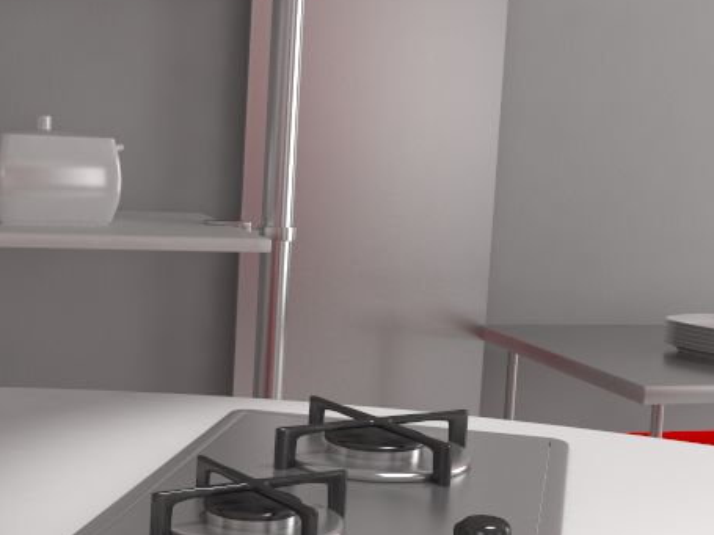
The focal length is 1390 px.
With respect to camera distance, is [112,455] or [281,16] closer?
[112,455]

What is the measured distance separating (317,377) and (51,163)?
2.90 feet

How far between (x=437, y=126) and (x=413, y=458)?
2.11 metres

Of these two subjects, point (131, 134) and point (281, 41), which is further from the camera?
point (131, 134)

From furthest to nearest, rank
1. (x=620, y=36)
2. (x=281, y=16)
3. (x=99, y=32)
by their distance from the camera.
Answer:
(x=620, y=36) → (x=99, y=32) → (x=281, y=16)

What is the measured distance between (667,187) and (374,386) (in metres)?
0.91

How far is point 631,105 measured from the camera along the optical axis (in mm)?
3376

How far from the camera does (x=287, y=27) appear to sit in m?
2.70

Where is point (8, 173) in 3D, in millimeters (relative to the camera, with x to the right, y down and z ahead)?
(-613, -166, 2446)

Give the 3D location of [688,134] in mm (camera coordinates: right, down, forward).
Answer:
(817, -329, 3440)

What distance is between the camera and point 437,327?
10.5ft

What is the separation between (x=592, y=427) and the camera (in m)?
3.45

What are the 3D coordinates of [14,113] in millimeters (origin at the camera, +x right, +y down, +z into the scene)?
(-707, -318, 2876)

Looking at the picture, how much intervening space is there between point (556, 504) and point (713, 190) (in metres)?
2.62

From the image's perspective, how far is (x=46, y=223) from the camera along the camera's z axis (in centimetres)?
251

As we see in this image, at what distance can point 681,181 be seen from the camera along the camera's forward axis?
11.3 ft

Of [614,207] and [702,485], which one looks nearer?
[702,485]

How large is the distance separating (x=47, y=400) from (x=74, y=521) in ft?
1.22

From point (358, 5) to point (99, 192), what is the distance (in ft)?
2.66

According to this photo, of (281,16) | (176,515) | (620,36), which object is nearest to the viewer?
(176,515)

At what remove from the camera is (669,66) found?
340 cm

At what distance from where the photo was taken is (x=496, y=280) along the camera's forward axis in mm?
3307

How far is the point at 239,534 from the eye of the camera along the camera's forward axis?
86 centimetres
